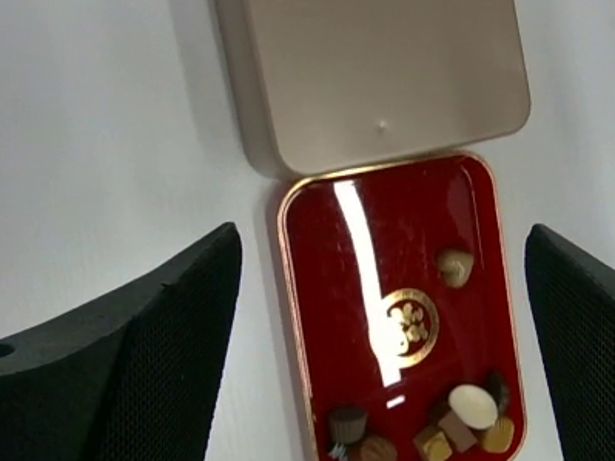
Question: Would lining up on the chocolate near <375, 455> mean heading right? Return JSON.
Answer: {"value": false}

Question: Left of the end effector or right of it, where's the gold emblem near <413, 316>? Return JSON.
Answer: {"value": "right"}

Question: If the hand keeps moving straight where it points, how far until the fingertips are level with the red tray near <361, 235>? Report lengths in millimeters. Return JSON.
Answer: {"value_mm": 154}

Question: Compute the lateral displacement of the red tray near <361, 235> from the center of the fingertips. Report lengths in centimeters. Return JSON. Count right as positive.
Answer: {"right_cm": -1.9}

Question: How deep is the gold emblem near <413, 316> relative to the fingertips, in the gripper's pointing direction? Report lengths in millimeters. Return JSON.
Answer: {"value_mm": 117}

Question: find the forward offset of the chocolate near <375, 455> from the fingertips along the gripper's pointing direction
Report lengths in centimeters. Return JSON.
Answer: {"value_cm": 3.1}

